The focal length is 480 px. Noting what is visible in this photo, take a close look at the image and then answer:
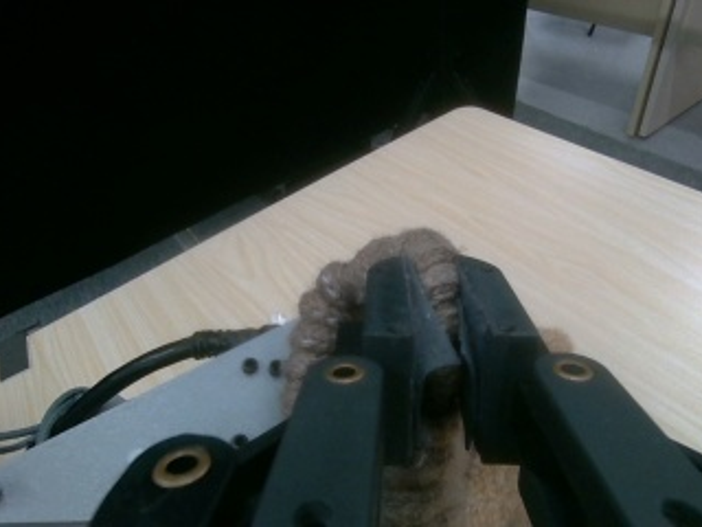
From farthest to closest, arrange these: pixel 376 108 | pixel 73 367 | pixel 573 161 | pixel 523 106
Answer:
pixel 523 106, pixel 376 108, pixel 573 161, pixel 73 367

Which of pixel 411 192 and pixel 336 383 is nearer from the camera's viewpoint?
pixel 336 383

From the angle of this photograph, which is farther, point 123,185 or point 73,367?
point 123,185

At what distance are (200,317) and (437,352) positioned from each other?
0.344 meters

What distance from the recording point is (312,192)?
50.5 cm

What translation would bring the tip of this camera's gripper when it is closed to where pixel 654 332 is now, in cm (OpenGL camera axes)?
(19.5, -4.2, -20.6)

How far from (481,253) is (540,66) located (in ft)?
6.264

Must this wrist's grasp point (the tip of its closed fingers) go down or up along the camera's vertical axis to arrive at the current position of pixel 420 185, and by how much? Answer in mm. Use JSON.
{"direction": "up", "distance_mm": 86}

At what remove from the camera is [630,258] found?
370mm

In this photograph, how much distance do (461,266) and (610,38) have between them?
2490mm

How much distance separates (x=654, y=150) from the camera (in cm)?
142.5

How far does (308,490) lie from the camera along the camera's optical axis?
5.0cm

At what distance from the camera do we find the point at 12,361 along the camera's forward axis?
1.313 feet

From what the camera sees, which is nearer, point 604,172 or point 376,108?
point 604,172

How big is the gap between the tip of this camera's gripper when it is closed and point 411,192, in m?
0.378

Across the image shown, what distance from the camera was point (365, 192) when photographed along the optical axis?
0.490m

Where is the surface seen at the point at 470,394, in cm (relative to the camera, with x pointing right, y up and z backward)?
(2.1, -2.3, -8.1)

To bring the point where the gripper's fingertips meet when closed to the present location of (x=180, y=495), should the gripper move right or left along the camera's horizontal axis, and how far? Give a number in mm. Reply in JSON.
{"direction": "left", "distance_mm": 36}

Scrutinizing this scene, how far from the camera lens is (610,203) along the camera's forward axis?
0.419m

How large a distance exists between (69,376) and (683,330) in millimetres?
452

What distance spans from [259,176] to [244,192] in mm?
43

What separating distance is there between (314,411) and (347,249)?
1.223 ft

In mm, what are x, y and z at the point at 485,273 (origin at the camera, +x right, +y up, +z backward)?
(28, -2, -95)

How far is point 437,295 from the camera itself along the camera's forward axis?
0.318ft

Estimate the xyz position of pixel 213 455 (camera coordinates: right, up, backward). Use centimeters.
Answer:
(-1.7, -2.4, -6.0)

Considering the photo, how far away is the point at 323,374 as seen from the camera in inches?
2.70

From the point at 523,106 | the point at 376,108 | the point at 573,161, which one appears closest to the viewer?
the point at 573,161
